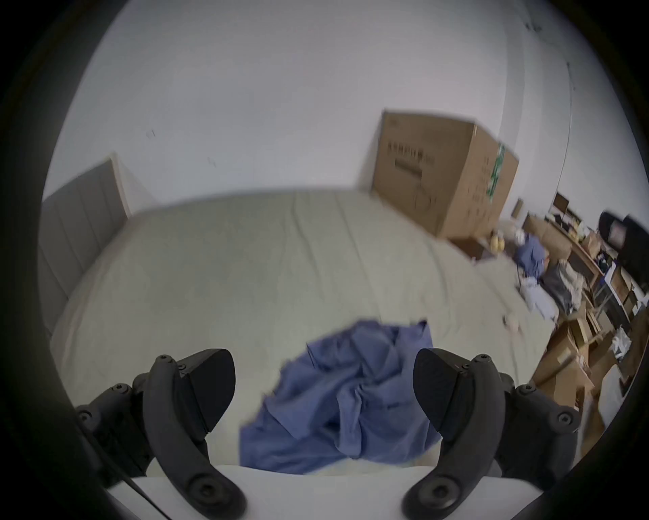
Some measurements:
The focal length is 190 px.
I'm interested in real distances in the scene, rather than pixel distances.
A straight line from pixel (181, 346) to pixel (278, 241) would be 39.1 cm long.
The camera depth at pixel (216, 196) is 87.9 cm.
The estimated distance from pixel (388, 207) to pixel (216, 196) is 89.9 cm.
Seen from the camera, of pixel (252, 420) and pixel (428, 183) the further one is pixel (428, 183).
